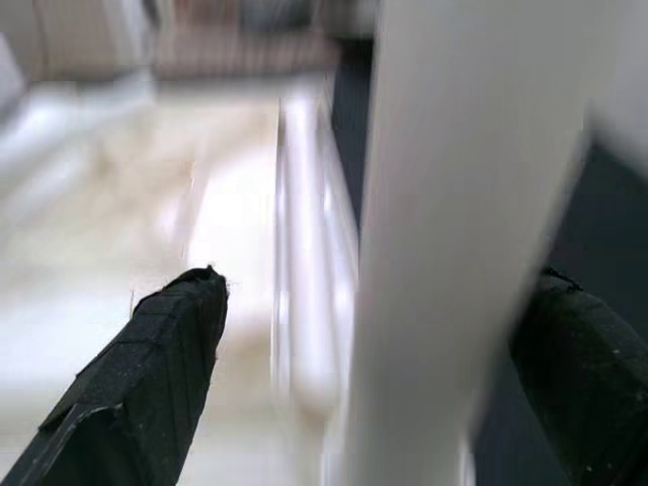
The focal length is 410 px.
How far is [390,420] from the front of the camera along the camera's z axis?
0.313 ft

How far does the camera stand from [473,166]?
0.064 metres

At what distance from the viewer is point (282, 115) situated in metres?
0.440

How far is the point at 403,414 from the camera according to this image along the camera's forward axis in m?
0.093

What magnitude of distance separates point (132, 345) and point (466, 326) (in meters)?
0.061

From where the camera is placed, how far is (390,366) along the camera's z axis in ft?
0.286

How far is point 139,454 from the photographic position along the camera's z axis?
0.062 m

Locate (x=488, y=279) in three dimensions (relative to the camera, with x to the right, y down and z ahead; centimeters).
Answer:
(3.0, 0.7, 7.6)

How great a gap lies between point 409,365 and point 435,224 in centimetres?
3.2

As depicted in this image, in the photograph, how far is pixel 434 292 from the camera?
0.076 metres

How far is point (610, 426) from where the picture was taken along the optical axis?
0.064 meters

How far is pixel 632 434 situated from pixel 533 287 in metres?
0.028

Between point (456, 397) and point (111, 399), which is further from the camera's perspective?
point (456, 397)

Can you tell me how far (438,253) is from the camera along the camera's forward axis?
2.86 inches

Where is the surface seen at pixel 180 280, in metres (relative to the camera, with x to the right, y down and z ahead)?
(-0.033, 0.009, 0.093)

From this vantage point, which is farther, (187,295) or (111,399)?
(187,295)

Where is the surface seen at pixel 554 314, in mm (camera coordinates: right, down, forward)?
(43, 14, 76)

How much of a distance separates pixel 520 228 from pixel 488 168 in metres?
0.015

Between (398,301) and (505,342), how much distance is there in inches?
1.00
